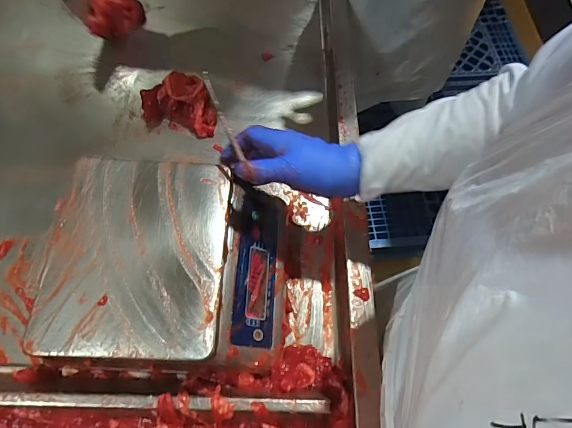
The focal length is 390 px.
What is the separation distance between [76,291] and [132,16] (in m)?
0.541

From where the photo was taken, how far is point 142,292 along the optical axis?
1.345 ft

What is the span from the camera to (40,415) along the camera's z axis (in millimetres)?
430

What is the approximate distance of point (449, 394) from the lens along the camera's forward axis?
0.686 ft

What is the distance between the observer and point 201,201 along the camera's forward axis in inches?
18.11

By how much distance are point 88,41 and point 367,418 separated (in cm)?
73.6

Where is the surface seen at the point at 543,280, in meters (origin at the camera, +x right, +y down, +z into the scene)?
(0.121, 0.031, 0.185)

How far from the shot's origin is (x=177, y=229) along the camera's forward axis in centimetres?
44.2

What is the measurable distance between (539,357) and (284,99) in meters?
0.574

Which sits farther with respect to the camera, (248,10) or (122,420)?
(248,10)

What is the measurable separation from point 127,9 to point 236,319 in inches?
23.63

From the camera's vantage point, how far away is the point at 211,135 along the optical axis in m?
0.632

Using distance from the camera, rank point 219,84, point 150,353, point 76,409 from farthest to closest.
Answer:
point 219,84 → point 76,409 → point 150,353

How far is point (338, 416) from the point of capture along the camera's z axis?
0.458 metres

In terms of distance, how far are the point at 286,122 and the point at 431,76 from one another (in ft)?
1.884

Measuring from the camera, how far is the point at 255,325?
462 millimetres

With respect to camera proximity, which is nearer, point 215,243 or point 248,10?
point 215,243

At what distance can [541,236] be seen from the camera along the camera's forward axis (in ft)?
0.620

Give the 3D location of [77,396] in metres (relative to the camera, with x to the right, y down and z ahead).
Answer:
(-0.228, 0.200, 0.430)

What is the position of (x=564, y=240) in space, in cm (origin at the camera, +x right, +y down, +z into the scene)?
(12.7, 1.2, 17.9)

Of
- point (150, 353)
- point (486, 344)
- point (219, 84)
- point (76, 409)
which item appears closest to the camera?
point (486, 344)

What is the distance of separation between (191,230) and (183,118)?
0.870ft

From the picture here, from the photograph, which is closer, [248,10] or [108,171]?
[108,171]
